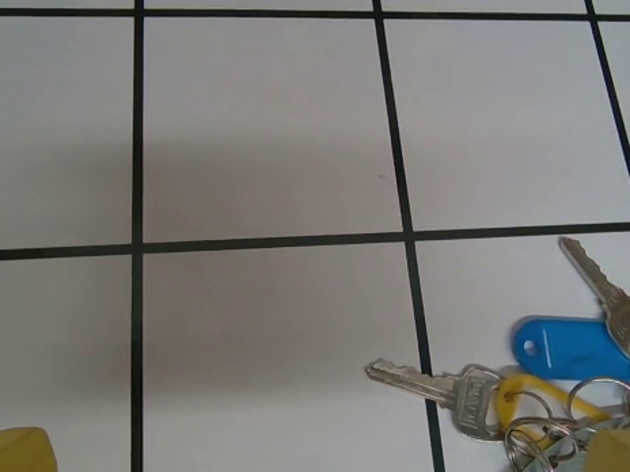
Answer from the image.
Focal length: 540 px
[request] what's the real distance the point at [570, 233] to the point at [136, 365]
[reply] About 17.0 centimetres
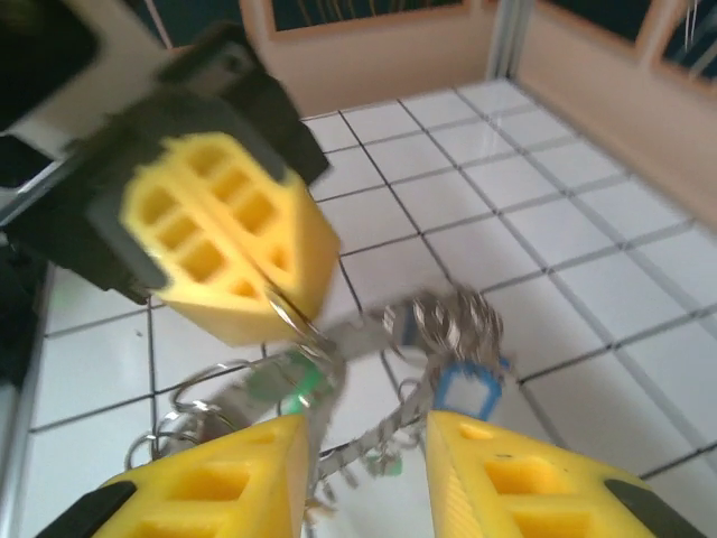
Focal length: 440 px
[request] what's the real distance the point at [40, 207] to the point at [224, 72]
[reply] About 7.4 centimetres
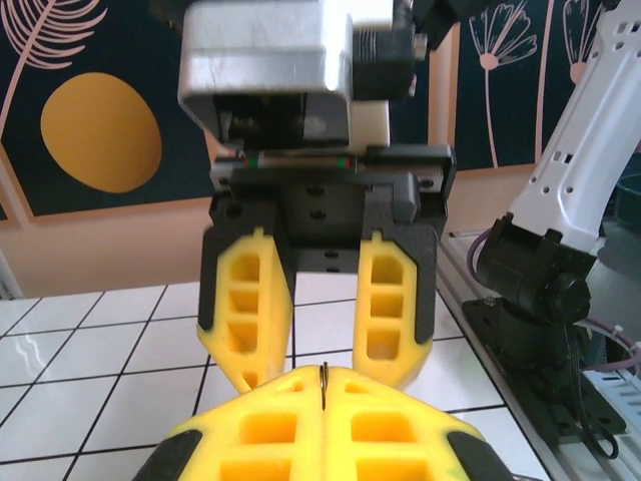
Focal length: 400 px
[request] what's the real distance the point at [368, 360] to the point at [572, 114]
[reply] About 30.7 centimetres
